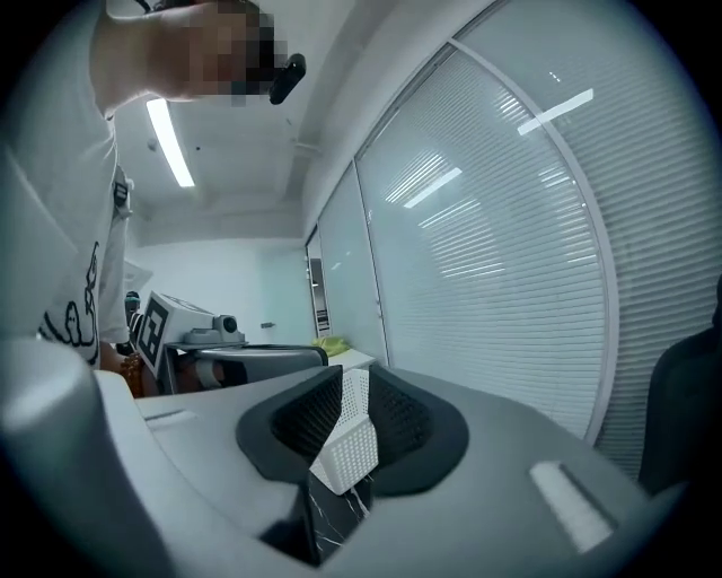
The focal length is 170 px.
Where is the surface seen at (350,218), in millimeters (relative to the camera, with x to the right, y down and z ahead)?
(-87, -613, 1463)

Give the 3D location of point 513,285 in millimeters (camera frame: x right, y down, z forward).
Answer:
(548, -6, 485)

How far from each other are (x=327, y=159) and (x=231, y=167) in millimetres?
1796

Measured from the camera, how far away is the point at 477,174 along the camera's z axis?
1.740 ft

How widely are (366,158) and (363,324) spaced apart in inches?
54.33

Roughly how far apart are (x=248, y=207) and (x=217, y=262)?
1.244 metres

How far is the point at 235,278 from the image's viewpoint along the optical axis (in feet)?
8.603

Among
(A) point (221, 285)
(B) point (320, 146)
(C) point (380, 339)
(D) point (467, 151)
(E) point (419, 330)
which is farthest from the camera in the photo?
(A) point (221, 285)

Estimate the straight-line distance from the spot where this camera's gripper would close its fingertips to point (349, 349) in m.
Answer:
1.576

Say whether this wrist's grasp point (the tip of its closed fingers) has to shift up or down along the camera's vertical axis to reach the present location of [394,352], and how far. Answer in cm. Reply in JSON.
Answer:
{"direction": "down", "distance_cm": 41.4}

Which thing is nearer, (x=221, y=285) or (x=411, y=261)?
(x=411, y=261)

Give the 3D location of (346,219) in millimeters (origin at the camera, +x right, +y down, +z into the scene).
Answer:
(-121, -621, 1508)

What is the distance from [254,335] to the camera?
8.619 feet

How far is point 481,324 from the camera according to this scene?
0.608m

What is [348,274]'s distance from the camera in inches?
61.81

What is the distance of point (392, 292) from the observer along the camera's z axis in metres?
1.107

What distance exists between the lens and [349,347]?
1610mm

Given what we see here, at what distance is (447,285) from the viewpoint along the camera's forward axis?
2.447ft

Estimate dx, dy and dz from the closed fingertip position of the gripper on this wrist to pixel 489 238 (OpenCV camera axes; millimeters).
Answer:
(502, -237, 442)

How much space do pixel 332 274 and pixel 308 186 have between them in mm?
1798

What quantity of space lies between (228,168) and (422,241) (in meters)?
3.305

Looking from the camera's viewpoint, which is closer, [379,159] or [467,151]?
[467,151]

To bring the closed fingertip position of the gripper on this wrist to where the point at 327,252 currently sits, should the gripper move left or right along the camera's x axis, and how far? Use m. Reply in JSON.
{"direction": "left", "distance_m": 0.373}

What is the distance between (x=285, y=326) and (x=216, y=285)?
146.7 centimetres

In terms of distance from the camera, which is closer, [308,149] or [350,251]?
[350,251]

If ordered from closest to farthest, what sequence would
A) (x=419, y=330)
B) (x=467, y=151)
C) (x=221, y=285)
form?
(x=467, y=151), (x=419, y=330), (x=221, y=285)

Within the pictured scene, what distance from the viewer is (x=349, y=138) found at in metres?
1.349
